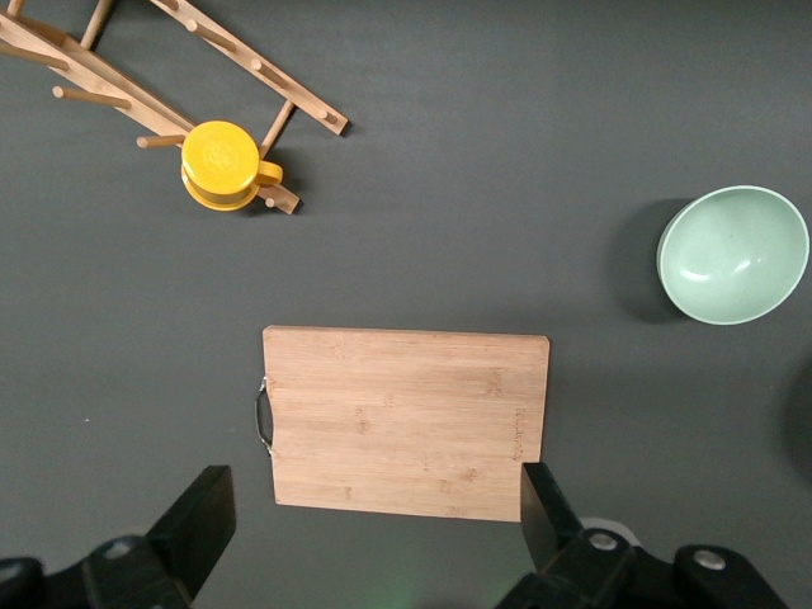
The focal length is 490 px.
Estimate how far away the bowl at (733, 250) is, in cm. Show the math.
Real size ~ 13.0 cm
Edges: (704, 195), (764, 314)
Apparent size = sqrt((764 - 704)**2 + (314 - 195)**2) = 133 px
Distance = focal length * real size / apparent size = 490 * 13.0 / 133 = 47.9 cm
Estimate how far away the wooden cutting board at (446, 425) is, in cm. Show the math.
Real size ~ 32.4 cm
Edges: (273, 418), (541, 429)
Apparent size = sqrt((541 - 273)**2 + (429 - 418)**2) = 268 px
Distance = focal length * real size / apparent size = 490 * 32.4 / 268 = 59.2 cm
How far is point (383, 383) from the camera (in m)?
0.581
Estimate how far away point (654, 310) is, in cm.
54.3
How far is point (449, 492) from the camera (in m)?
0.610
